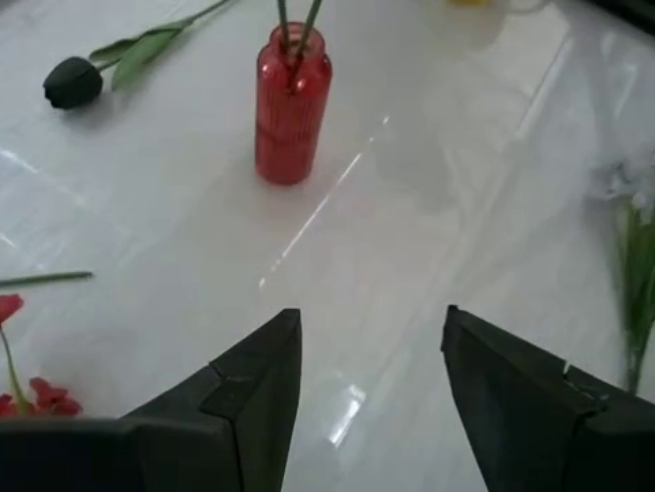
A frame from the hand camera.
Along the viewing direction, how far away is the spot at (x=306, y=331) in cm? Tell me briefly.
34.4 centimeters from the camera.
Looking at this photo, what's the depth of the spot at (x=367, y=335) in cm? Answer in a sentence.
It's roughly 35.0 centimeters from the lens.
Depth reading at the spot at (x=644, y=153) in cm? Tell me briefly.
Around 47.4 centimeters.
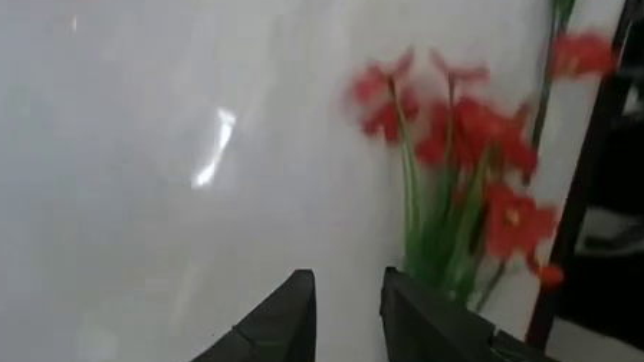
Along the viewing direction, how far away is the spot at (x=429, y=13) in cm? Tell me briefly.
27.9 centimeters from the camera.
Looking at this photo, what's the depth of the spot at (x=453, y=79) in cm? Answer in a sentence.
It's roughly 28.6 centimeters from the lens.
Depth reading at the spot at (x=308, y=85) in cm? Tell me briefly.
Around 25.2 centimeters.
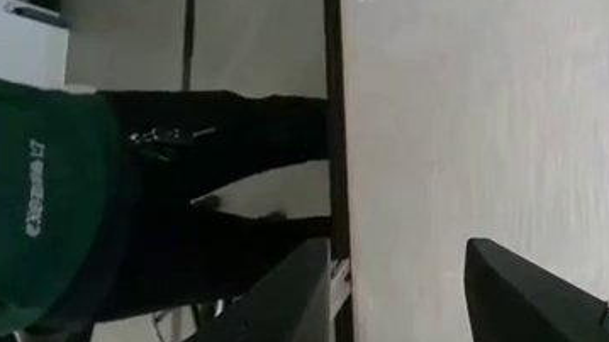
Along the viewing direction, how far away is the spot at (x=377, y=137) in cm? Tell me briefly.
44.6 centimeters from the camera.
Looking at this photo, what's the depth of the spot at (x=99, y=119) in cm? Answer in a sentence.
It's roughly 76.5 centimeters from the lens.
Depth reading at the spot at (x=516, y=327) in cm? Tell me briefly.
Around 7.9 centimeters.
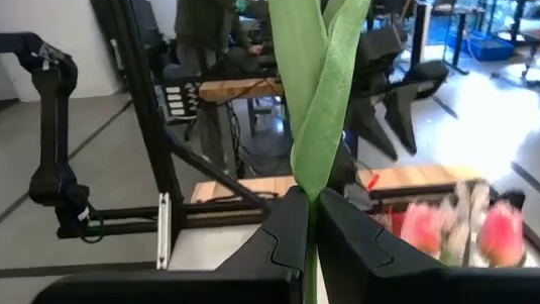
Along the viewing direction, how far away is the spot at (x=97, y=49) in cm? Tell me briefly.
399.4 centimeters from the camera.
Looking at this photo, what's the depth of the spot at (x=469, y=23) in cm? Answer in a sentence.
It's roughly 407.4 centimeters from the lens.
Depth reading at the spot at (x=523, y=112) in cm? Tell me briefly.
Around 288.2 centimeters.
